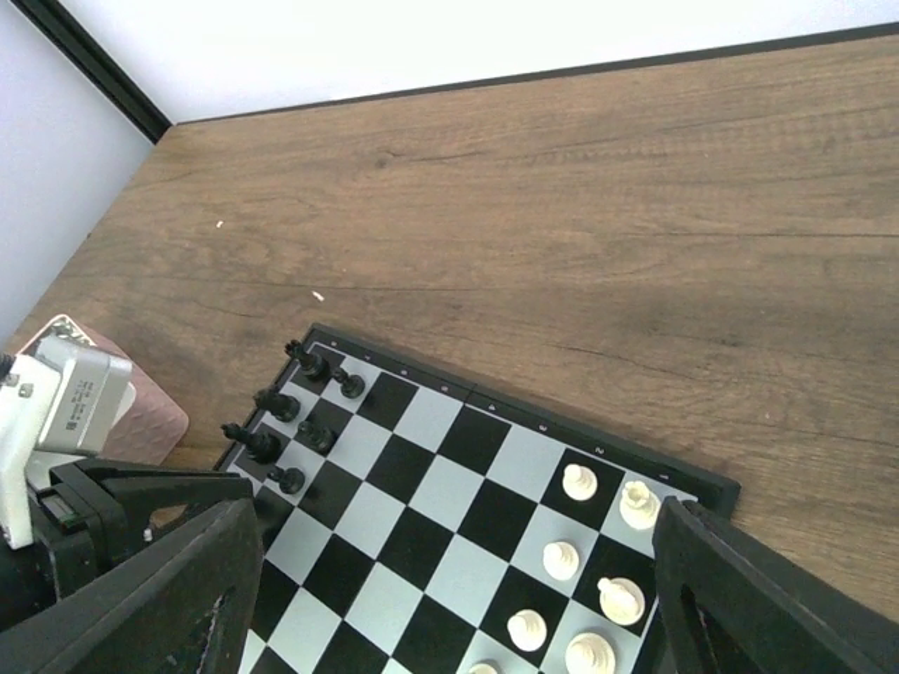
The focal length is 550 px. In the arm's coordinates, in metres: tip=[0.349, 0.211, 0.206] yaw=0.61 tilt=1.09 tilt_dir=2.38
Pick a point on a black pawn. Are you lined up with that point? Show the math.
Black pawn: pixel (283, 406)
Going straight down, the gripper lands at: (600, 643)
Error right in the image ~ -0.176 m
Error up in the image ~ 0.138 m
Image right, in the arm's axes = (cos(yaw), sin(yaw)) = (cos(0.61), sin(0.61)) = (0.820, 0.573)
Image up, in the arm's axes = (-sin(yaw), cos(yaw)) = (-0.573, 0.820)
Move = error right * image right + error up * image up = -0.176 * (0.820, 0.573) + 0.138 * (-0.573, 0.820) = (-0.223, 0.012) m
New position = tip + move = (0.349, 0.211) + (-0.223, 0.012) = (0.126, 0.223) m
Distance to move = sqrt((-0.223)**2 + 0.012**2) = 0.223 m
Lined up (within 0.02 m)? 0.223 >= 0.02, so no
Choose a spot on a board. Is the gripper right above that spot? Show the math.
Board: pixel (403, 553)
Going straight down, the gripper lands at: (600, 643)
Error right in the image ~ -0.093 m
Error up in the image ~ 0.044 m
Image right, in the arm's axes = (cos(yaw), sin(yaw)) = (cos(0.61), sin(0.61)) = (0.820, 0.573)
Image up, in the arm's axes = (-sin(yaw), cos(yaw)) = (-0.573, 0.820)
Move = error right * image right + error up * image up = -0.093 * (0.820, 0.573) + 0.044 * (-0.573, 0.820) = (-0.101, -0.017) m
New position = tip + move = (0.349, 0.211) + (-0.101, -0.017) = (0.248, 0.194) m
Distance to move = sqrt((-0.101)**2 + (-0.017)**2) = 0.102 m
Lined up (within 0.02 m)? 0.102 >= 0.02, so no
